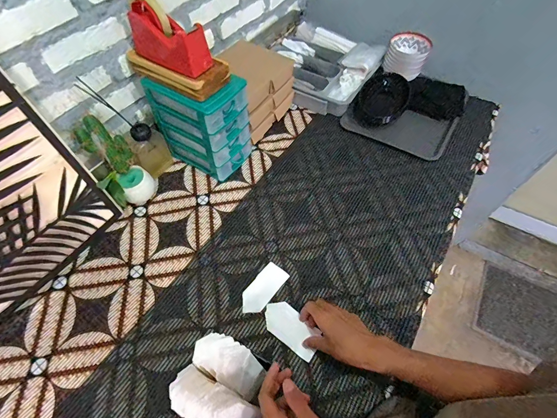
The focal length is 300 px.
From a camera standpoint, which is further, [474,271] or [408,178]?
[474,271]

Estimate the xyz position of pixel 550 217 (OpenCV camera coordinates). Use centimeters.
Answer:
(125.2, 3.8, 135.6)

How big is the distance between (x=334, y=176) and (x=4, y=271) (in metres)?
0.696

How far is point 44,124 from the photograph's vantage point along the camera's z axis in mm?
512

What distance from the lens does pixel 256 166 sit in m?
0.785

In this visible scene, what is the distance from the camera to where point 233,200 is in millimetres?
723

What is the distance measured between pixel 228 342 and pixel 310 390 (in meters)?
0.172

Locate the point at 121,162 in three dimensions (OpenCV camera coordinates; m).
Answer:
(-0.337, -0.100, 0.653)

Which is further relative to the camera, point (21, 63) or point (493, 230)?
point (493, 230)

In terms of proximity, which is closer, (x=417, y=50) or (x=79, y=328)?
(x=79, y=328)

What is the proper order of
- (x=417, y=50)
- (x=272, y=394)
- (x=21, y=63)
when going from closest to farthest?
(x=272, y=394)
(x=21, y=63)
(x=417, y=50)

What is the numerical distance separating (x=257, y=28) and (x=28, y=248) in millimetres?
850

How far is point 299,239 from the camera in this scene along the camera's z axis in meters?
0.660

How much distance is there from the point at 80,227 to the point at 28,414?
1.065 ft

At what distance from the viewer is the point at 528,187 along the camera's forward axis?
130.0cm

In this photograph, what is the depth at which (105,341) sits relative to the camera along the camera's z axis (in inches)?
21.53

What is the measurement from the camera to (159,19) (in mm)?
559

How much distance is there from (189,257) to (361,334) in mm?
380

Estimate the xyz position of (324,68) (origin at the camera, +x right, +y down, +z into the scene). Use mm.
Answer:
(144, -437, 937)

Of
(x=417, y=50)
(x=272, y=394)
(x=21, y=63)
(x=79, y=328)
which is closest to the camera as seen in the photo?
(x=272, y=394)

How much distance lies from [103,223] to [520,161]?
55.20 inches

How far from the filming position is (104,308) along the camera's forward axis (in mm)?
583

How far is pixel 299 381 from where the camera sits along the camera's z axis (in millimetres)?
501
